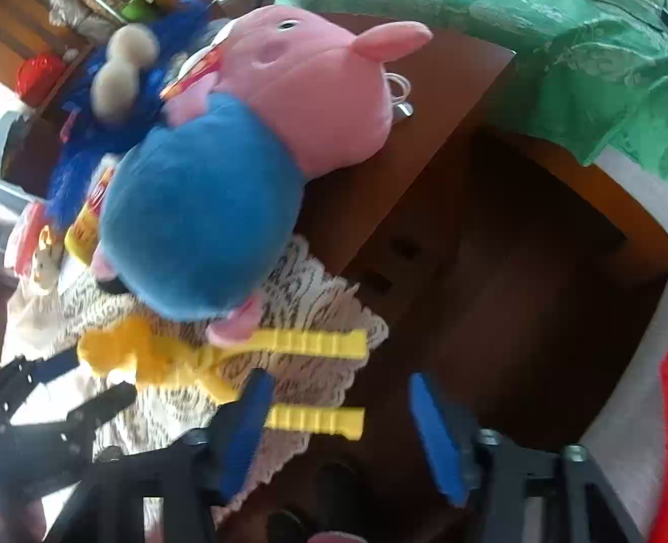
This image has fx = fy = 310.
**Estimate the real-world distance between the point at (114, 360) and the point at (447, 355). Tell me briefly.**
That's roughly 53.6 cm.

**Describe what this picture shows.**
A gripper with open blue-padded jaws is near a yellow plastic toy on a lace cloth, with a large plush pig and other small items crowded together on a brown surface.

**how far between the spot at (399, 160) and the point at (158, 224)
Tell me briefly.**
They're about 14.2 cm apart.

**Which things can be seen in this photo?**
A pink and blue plush pig, a yellow plastic toy with two ridged arms, a lace cloth, a brown wooden surface, green fabric and black gripper jaws with blue pads.

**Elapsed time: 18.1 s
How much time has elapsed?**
18.1 s

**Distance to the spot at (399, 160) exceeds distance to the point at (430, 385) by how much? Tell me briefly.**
8.3 cm, approximately.

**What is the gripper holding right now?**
Nothing, its jaws are open

